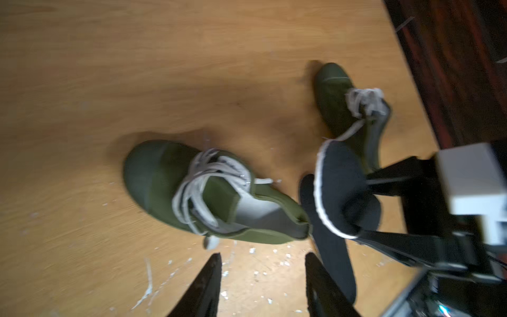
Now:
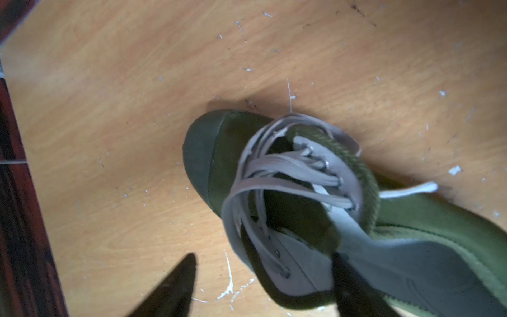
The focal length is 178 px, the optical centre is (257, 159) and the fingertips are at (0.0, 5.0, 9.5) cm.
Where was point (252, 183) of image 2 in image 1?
[206, 174]
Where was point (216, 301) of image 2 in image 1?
[130, 312]
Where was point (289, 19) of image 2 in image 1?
[206, 98]
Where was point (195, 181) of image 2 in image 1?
[134, 188]
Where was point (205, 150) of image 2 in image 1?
[149, 165]
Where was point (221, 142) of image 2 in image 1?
[164, 159]
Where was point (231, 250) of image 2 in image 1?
[153, 253]
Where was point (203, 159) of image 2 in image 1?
[146, 172]
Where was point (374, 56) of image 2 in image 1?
[247, 127]
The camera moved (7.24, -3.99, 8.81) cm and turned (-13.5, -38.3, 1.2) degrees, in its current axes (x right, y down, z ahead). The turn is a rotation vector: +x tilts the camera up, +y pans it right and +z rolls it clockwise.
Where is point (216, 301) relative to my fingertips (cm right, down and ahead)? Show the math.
Same point in image 1: (130, 312)
Lens distortion: small
Corrected for the turn = (130, 312) rotated by (13.5, 38.3, -1.2) degrees = (274, 233)
Disparity in y = 233 - 301 = -68 px
Pixels from centre = 233 - 159 = 74 px
Depth = (focal length * move down - pixels from centre * move ahead) / disparity = (178 * (-3.99) - 74 * 8.81) / (-68) = (-710.22 - 651.94) / (-68) = -1362.16 / (-68) = 20.0 cm
Right of the camera: about -4.6 cm
Down from the camera: about 15.0 cm
Offset = (right, down, depth) - fingertips = (-4.6, 15.0, 20.0) - (0.0, 5.0, 9.5) = (-4.6, 10.0, 10.5) cm
Between the fingers? no
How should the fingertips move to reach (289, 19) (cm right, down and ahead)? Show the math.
Same point in image 1: (206, 98)
Lens distortion: small
Corrected for the turn = (206, 98) rotated by (13.5, 38.3, -1.2) degrees = (330, 41)
Disparity in x = 330 - 289 = 41 px
Pixels from centre = 330 - 257 = 73 px
Depth = (focal length * move right - pixels from centre * move ahead) / disparity = (178 * 7.24 - 73 * 8.81) / 41 = (1288.72 - 643.13) / 41 = 645.59 / 41 = 15.7 cm
Right of the camera: about 2.8 cm
Down from the camera: about -11.6 cm
Offset = (right, down, depth) - fingertips = (2.8, -11.6, 15.7) - (0.0, 5.0, 9.5) = (2.8, -16.6, 6.2) cm
Between the fingers? no
